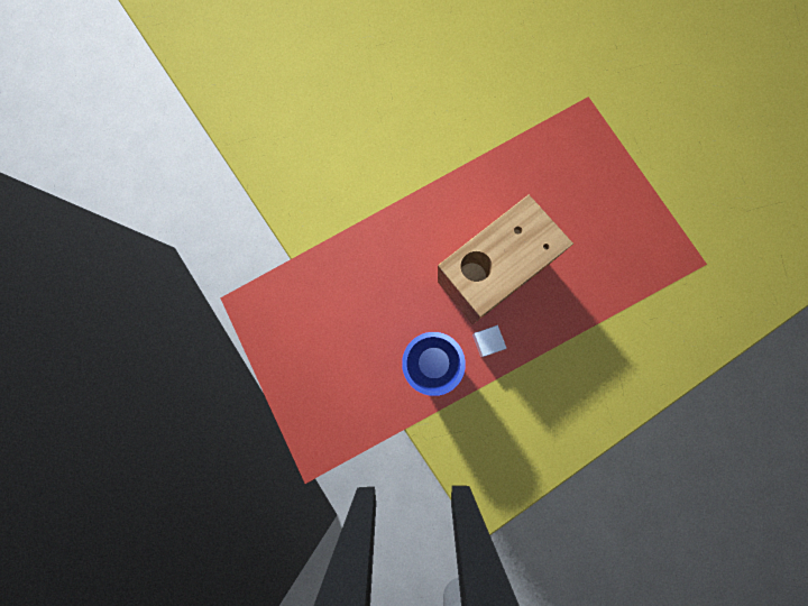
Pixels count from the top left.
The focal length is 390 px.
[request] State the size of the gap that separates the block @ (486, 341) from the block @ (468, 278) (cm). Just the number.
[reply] 0.9
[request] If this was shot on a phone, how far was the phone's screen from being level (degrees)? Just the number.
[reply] 10
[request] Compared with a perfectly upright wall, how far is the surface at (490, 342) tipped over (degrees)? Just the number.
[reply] 90
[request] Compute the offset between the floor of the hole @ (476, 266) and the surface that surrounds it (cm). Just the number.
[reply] 4.1
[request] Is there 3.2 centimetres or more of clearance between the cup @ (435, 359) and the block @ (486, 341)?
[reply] No
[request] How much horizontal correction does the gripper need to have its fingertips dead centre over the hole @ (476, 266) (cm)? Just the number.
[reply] 11.6
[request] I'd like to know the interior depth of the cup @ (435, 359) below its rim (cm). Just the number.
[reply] 7.0
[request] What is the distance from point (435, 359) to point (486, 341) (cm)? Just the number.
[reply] 5.3
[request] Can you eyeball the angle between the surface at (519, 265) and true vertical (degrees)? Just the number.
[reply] 90
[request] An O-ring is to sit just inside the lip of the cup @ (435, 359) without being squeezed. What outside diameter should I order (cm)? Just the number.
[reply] 4.2
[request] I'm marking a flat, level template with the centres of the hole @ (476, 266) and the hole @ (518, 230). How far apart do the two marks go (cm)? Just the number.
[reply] 4.5
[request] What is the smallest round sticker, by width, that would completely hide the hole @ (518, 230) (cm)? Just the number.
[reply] 0.7
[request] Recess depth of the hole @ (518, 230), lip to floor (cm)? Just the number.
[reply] 0.8
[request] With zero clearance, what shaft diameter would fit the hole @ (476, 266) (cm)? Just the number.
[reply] 2.6
